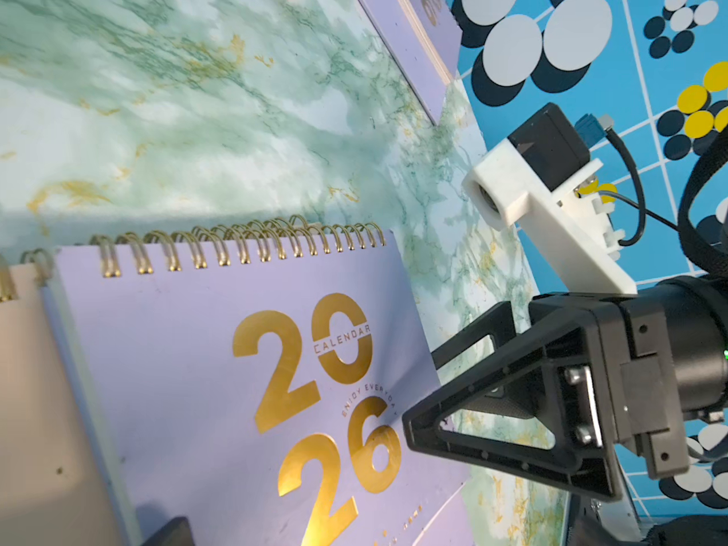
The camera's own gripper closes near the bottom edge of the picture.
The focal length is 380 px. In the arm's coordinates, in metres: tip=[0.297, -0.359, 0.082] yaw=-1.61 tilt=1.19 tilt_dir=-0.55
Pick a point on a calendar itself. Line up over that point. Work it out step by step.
Calendar itself: pixel (243, 342)
Where the gripper would land: (260, 536)
Error right in the picture ≈ -0.019 m
Error up in the picture ≈ 0.054 m
Picture right, in the arm's axes = (cos(yaw), sin(yaw)) = (cos(-1.61), sin(-1.61)) = (-0.039, -0.999)
Picture up, in the arm's axes = (-sin(yaw), cos(yaw)) = (0.999, -0.039)
Move = error right × picture right + error up × picture up = -0.019 × (-0.039, -0.999) + 0.054 × (0.999, -0.039) = (0.055, 0.017) m
Goal = tip + move = (0.297, -0.359) + (0.055, 0.017) = (0.352, -0.342) m
Distance to move = √(0.055² + 0.017²) = 0.058 m
Lined up before moving (within 0.02 m)? 0.058 ≥ 0.02, so no
